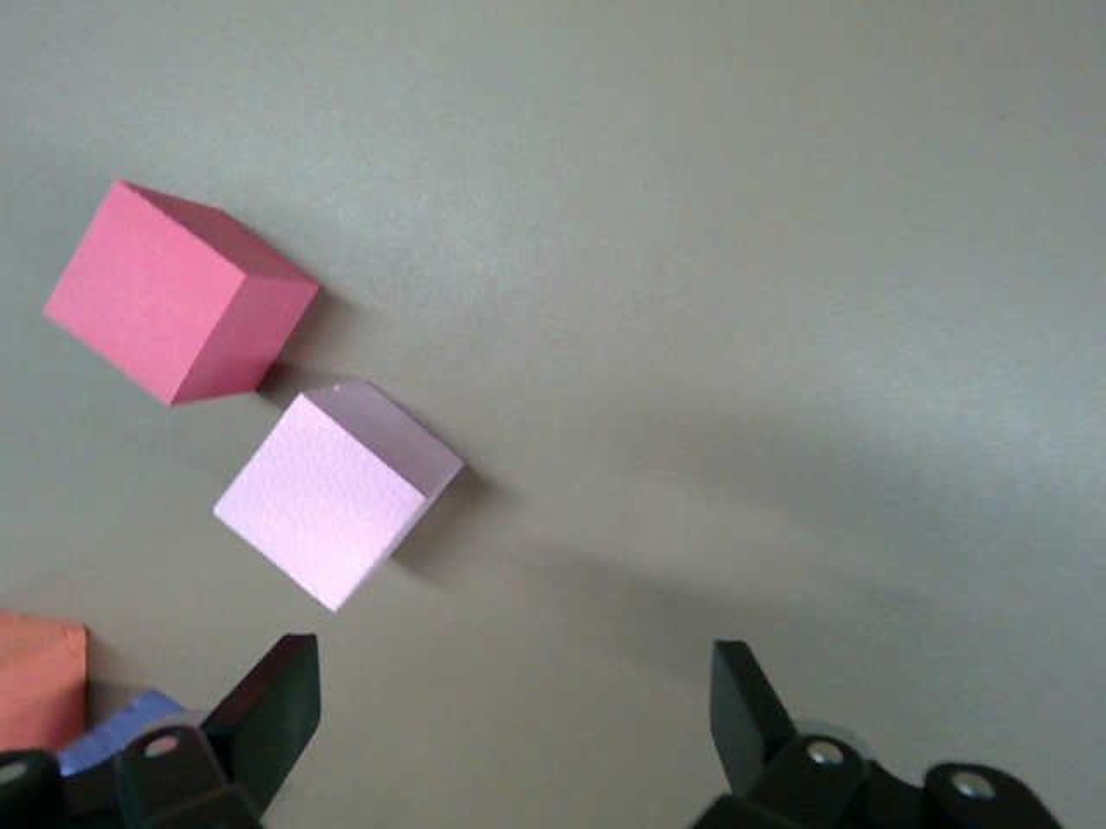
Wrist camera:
The real-world width of the pale pink block @ (337, 494) is close to 0.062 metres.
The range from the camera to the red block @ (175, 291) is 0.244 metres.
The pale pink block @ (337, 494) has a depth from the camera of 0.248 metres.
